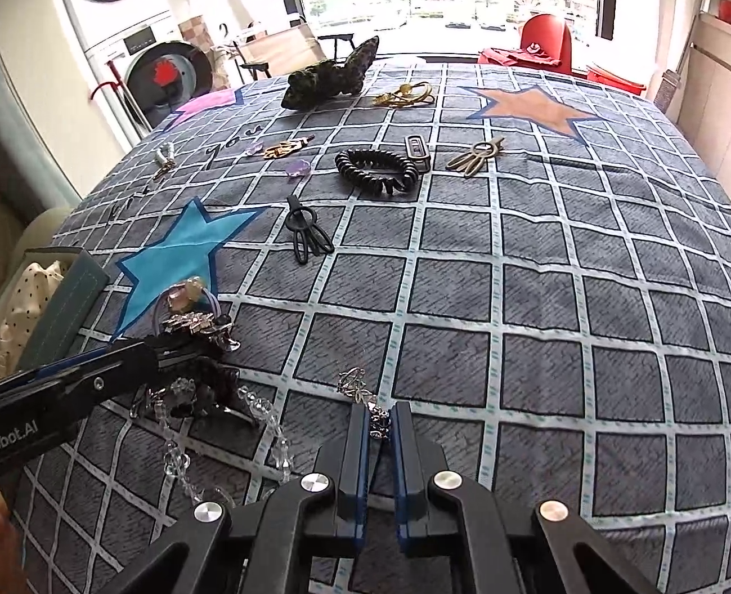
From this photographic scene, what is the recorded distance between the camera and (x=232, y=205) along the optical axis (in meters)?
0.24

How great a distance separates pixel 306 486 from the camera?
74mm

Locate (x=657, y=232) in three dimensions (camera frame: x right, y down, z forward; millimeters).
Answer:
(183, -46, 159)

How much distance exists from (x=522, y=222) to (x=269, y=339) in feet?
0.48

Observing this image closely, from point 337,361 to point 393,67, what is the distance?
427 mm

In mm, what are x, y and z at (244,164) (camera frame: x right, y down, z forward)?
(-105, -117, 275)

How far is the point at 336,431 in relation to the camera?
127 mm

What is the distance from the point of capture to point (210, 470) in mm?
122

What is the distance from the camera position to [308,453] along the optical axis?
122 mm

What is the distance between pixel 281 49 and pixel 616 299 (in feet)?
5.78

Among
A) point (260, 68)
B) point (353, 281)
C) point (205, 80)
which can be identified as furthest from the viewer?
point (205, 80)

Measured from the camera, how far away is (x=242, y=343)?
0.16 metres

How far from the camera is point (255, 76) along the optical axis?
1.25 meters

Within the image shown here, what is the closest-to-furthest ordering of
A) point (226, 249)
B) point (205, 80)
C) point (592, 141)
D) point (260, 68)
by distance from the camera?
point (226, 249) < point (592, 141) < point (260, 68) < point (205, 80)

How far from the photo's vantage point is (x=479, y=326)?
0.14 metres

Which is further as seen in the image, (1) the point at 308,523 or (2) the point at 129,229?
(2) the point at 129,229

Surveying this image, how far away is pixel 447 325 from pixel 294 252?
0.09 meters

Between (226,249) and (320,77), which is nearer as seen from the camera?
(226,249)

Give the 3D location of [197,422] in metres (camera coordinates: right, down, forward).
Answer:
(-0.076, 0.055, 0.136)

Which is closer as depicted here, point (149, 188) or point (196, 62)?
point (149, 188)

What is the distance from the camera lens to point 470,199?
0.637 feet

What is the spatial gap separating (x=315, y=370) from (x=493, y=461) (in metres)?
0.08

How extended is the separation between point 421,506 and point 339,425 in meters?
0.06
